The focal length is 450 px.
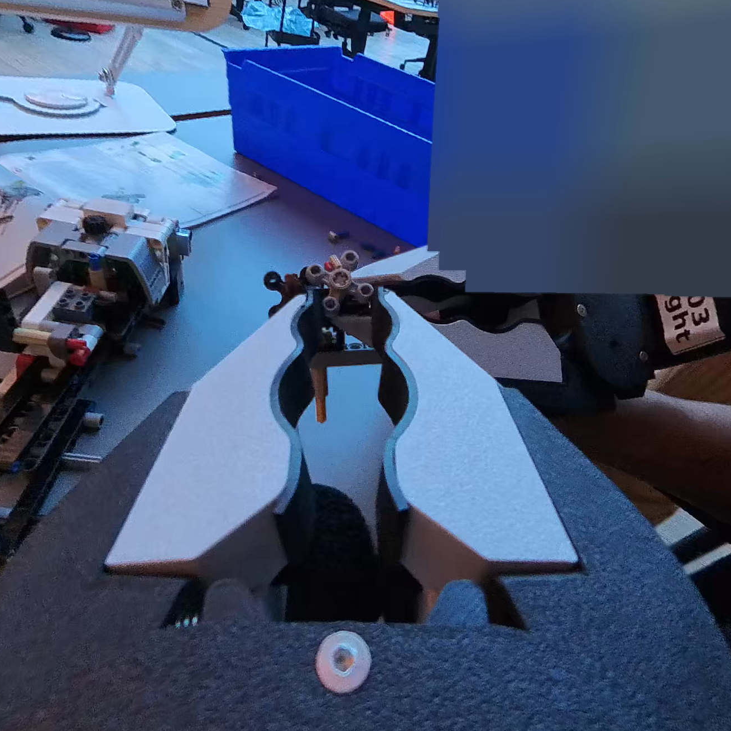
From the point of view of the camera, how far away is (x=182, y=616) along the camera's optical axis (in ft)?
0.197

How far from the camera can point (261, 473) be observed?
0.077m

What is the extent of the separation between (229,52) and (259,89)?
0.168ft

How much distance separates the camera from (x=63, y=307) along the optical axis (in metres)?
0.230

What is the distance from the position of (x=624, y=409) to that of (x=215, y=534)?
11.34 inches

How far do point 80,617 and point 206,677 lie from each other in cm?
2.1

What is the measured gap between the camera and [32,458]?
0.211 metres

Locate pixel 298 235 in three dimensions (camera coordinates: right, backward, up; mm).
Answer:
(-65, -423, 125)

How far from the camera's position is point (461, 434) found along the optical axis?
0.283 ft

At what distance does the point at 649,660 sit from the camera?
0.184 ft

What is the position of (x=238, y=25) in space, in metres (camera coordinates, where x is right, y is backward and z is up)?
(-1.272, -4.316, 3.393)

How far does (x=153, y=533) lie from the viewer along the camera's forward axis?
0.067m

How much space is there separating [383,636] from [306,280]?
0.120 meters

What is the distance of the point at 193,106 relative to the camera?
59.3cm

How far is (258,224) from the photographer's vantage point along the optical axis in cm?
42.0

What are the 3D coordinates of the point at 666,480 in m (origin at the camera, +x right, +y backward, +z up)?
(0.200, -0.310, -0.076)

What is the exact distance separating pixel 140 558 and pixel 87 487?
0.019m

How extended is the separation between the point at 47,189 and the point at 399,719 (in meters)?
0.464
